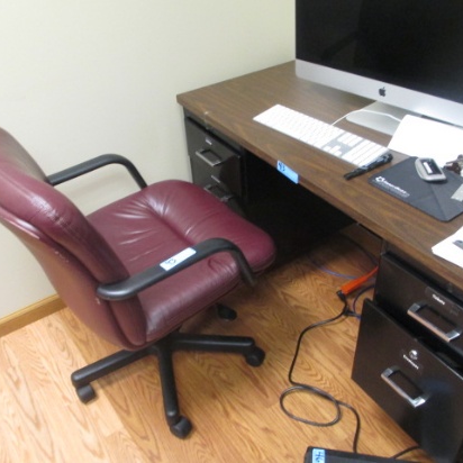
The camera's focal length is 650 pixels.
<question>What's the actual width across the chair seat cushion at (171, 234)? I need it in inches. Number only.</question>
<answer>21.0</answer>
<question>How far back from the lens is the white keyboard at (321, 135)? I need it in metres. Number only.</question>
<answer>1.857</answer>
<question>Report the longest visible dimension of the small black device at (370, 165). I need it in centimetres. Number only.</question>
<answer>14.1</answer>
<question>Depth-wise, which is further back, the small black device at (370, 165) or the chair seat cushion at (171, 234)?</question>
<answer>chair seat cushion</answer>
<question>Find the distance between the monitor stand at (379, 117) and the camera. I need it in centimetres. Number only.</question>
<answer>194.4</answer>
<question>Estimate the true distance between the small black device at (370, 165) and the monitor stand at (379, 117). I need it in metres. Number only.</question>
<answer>0.301</answer>
